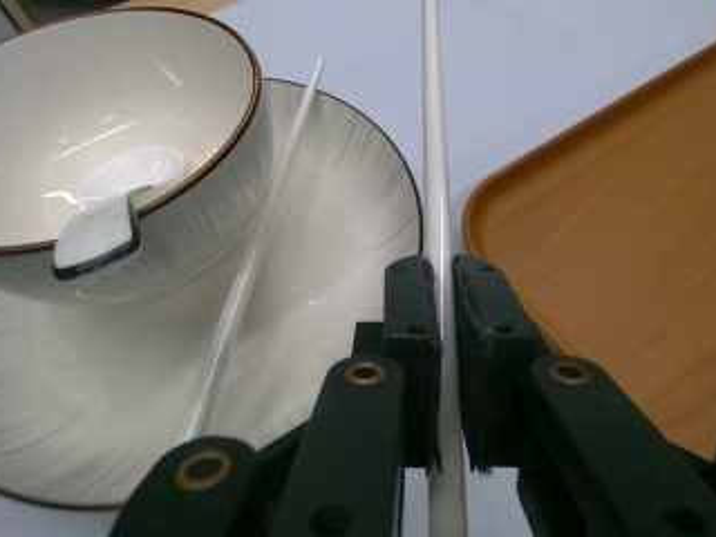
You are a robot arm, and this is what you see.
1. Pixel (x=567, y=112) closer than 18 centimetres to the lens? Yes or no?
No.
